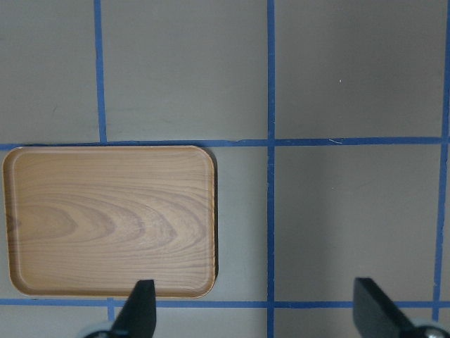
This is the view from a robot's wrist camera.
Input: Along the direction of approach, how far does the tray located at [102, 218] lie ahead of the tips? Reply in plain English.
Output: Ignoring sideways offset, the tray located at [102, 218] is ahead of the fingertips along the gripper's axis by 12.6 in.
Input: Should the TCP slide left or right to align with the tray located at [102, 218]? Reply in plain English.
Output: Measured against the claw, the tray located at [102, 218] lies left.
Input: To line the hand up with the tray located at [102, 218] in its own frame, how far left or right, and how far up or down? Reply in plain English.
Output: To line the gripper up with the tray located at [102, 218] in its own frame, it should move 7.9 in to the left and 2.0 in down.
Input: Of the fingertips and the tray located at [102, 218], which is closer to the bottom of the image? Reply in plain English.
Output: The fingertips are nearer the bottom of the image than the tray located at [102, 218].
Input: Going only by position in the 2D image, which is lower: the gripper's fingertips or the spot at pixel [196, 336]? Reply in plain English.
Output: The spot at pixel [196, 336] is lower in the 2D image.
